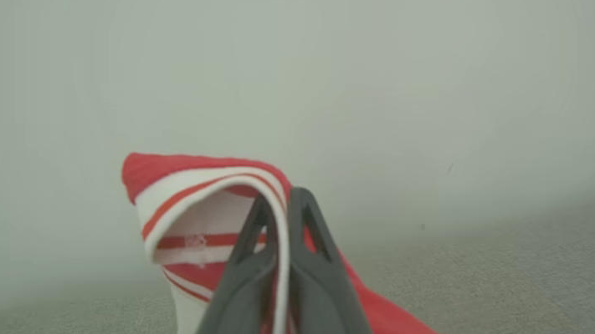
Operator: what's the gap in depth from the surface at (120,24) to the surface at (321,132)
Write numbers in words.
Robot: three inches
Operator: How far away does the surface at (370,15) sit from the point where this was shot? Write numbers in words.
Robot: sixteen inches
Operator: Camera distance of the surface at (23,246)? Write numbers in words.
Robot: seventeen inches
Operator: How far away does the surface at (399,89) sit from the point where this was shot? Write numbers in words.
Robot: seventeen inches
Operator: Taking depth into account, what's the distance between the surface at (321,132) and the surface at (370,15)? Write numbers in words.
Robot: five inches
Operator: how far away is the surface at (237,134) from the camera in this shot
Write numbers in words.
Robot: sixteen inches
